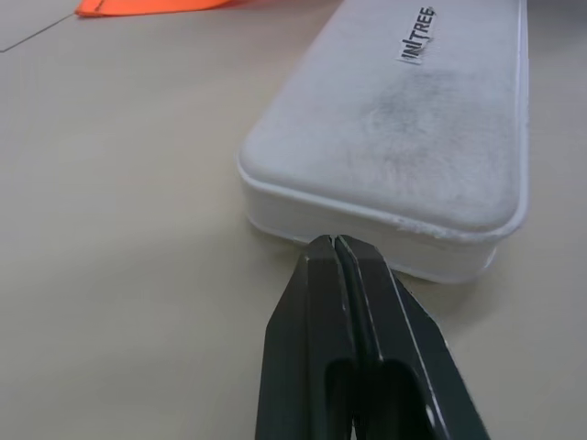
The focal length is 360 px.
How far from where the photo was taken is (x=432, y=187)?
0.097 meters

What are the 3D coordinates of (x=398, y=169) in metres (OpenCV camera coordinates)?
(0.029, -0.015, 0.100)

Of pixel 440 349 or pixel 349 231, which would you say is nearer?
pixel 440 349

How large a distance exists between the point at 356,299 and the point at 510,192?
6.0 cm

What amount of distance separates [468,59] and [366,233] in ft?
0.264

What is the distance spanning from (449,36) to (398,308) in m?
0.122

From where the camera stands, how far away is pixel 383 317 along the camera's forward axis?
0.202 ft

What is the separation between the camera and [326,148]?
10.6cm

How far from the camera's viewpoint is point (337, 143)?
4.22 inches

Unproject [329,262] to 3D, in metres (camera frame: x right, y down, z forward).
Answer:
(0.007, 0.008, 0.072)

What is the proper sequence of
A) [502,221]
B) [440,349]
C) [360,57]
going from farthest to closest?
[360,57], [502,221], [440,349]

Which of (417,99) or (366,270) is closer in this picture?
(366,270)

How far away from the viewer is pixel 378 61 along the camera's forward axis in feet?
0.425

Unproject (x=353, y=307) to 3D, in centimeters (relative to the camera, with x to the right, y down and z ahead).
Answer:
(1.1, 1.5, 6.3)

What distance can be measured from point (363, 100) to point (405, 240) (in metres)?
0.049

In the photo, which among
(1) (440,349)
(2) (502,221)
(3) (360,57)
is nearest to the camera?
(1) (440,349)

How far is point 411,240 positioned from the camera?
98 millimetres

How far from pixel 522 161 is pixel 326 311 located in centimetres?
8.0

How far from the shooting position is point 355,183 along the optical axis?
0.323 ft

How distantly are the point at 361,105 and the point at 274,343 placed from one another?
0.273 feet

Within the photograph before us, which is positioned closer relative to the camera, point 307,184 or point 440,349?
point 440,349

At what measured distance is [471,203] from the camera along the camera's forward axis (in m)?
0.094

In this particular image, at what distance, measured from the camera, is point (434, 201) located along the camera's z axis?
3.71 inches
